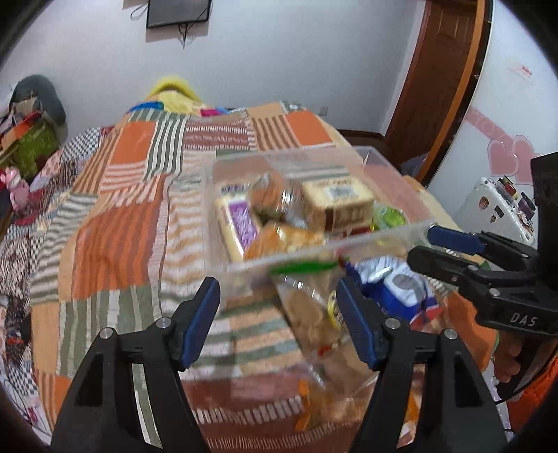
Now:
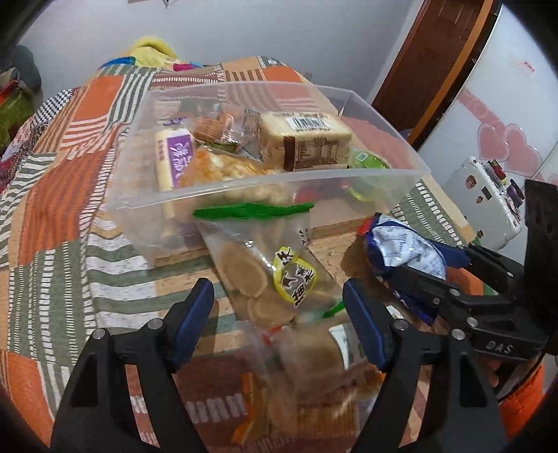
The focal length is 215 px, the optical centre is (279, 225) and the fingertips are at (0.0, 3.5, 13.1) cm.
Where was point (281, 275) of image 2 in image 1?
[332, 311]
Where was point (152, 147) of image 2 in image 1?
[212, 210]
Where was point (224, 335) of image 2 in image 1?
[287, 354]
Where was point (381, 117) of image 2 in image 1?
[396, 172]
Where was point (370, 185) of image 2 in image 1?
[390, 239]
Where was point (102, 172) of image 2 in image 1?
[158, 223]
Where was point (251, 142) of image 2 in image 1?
[297, 208]
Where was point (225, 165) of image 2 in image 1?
[287, 236]
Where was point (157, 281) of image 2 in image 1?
[230, 319]
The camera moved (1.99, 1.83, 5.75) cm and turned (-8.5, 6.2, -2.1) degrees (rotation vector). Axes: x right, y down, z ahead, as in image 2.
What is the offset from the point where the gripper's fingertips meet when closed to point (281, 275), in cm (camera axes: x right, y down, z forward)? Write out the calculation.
In image 1: (332, 311)
Lens distortion: too large to triangulate
Estimated depth: about 10.6 cm
Right of the camera = (x - centre x) * depth / focal length = (281 - 279) * 10.6 / 215 = 0.1 cm
Down from the camera = (y - centre y) * depth / focal length = (275 - 225) * 10.6 / 215 = 2.5 cm
From the fingertips = (right, down, depth) - fingertips = (0.1, 2.5, 10.6) - (0.0, 3.5, 13.1) = (0.1, -1.0, -2.5) cm
Between the fingers? maybe
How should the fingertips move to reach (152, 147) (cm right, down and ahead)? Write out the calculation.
In image 1: (212, 210)
Lens distortion: too large to triangulate
Estimated depth: about 15.5 cm
Right of the camera: about -11.1 cm
Down from the camera: about -6.8 cm
From the fingertips = (right, down, depth) - fingertips = (-11.1, -6.8, 15.5) - (0.0, 3.5, 13.1) = (-11.1, -10.3, 2.4) cm
Between the fingers? no
